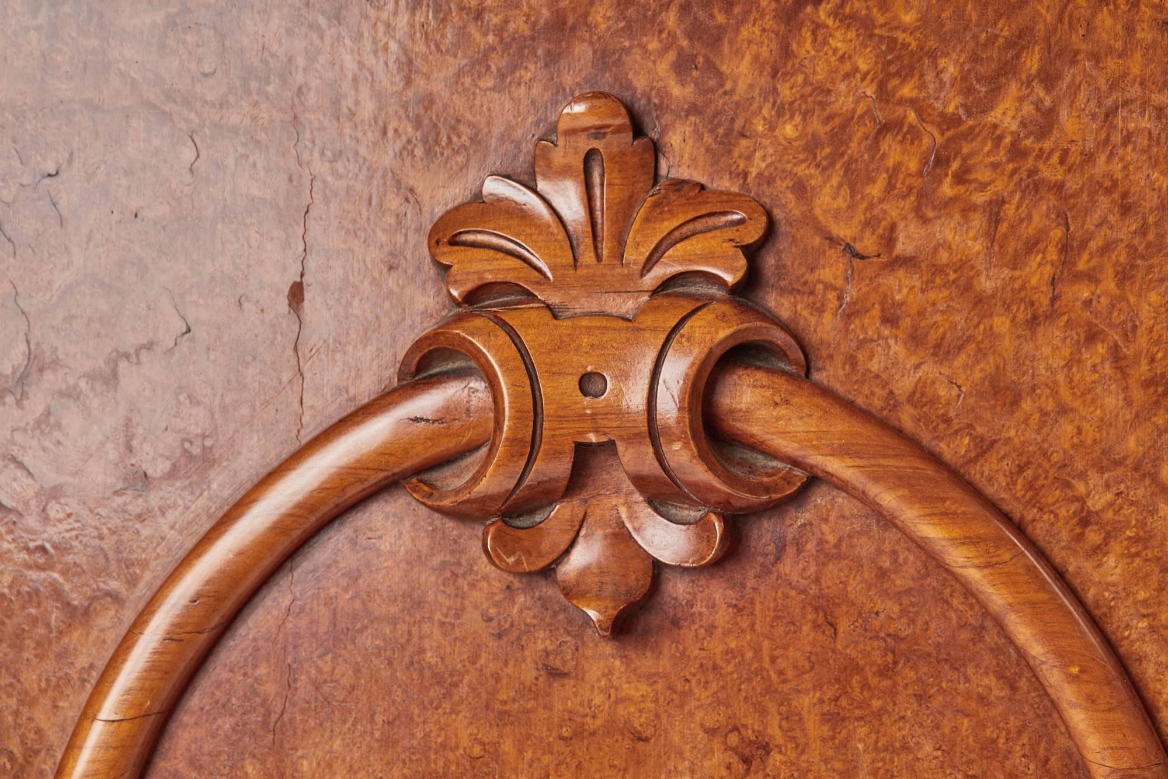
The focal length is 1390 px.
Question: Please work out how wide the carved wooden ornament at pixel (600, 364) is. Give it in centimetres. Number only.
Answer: 10.3

